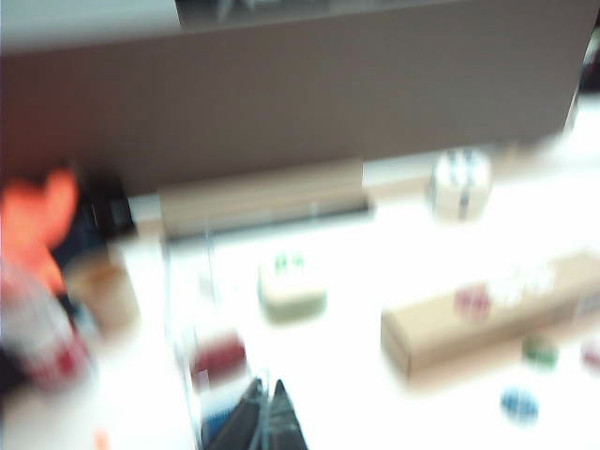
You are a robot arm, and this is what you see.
Of the two, the spot at pixel (86,124) and the spot at pixel (393,166), the one nearest the camera is the spot at pixel (86,124).
Between the spot at pixel (58,281) and the spot at pixel (551,109), the more distant from the lens is the spot at pixel (551,109).
The image puts the spot at pixel (441,72) at a depth of 72.1 cm.
Of the spot at pixel (500,31) and the spot at pixel (188,405), the lower depth value goes to the spot at pixel (188,405).
